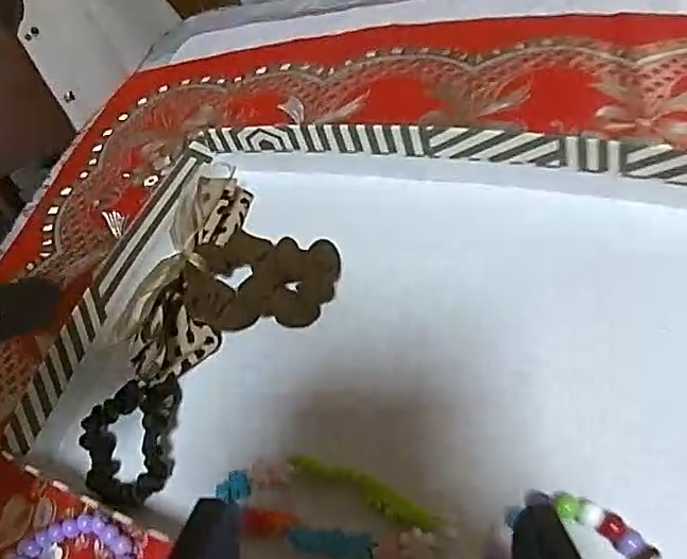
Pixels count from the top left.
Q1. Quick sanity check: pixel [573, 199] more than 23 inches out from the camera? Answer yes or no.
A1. no

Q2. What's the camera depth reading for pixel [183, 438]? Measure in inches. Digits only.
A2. 11.5

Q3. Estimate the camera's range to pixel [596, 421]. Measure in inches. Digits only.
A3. 9.3

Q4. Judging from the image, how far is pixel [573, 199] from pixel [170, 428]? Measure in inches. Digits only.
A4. 9.0

